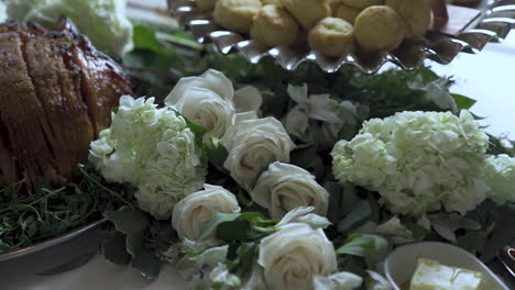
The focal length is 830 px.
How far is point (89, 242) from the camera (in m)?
0.761
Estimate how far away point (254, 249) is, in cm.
64.0
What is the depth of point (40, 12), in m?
0.980
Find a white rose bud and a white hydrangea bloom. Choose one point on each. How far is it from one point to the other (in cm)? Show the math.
White rose bud: at (288, 190), depth: about 69.3 cm
White hydrangea bloom: at (417, 162), depth: about 67.2 cm
Gap in the image plane: about 10.6 cm
Depth gap = 69.3 - 67.2 = 2.1 cm
Straight-line distance = sqrt(gap in the image plane^2 + depth gap^2) = sqrt(10.6^2 + 2.1^2) = 10.8 cm
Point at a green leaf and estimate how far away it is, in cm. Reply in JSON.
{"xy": [70, 265], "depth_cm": 72.1}
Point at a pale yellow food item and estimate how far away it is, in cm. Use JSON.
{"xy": [379, 29], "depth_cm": 81.0}
